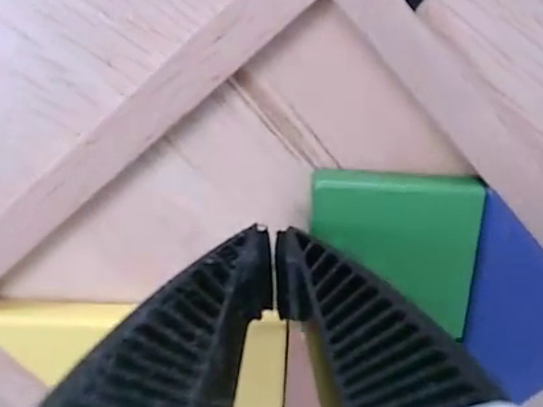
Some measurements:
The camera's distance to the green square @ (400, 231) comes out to 12.6 cm.
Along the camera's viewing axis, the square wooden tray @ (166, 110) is 12.2 cm out.
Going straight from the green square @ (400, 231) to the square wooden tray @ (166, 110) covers 5.5 cm.
